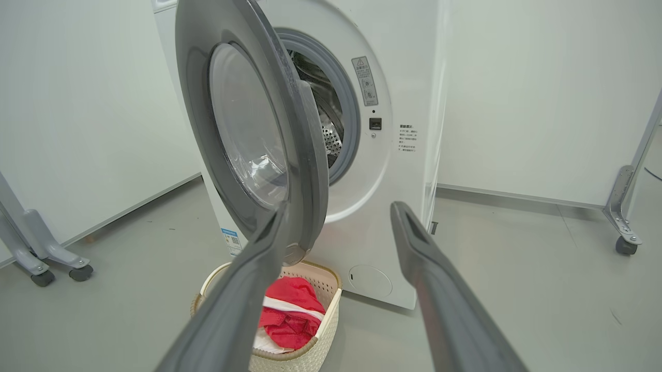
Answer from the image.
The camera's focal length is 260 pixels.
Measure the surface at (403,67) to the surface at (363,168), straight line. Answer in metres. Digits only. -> 0.184
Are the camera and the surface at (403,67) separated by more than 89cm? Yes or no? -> no
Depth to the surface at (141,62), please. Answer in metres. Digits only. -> 1.042
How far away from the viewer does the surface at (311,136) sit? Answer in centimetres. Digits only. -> 25.9
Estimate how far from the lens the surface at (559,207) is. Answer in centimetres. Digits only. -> 94.4
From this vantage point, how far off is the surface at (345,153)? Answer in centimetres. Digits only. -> 47.8
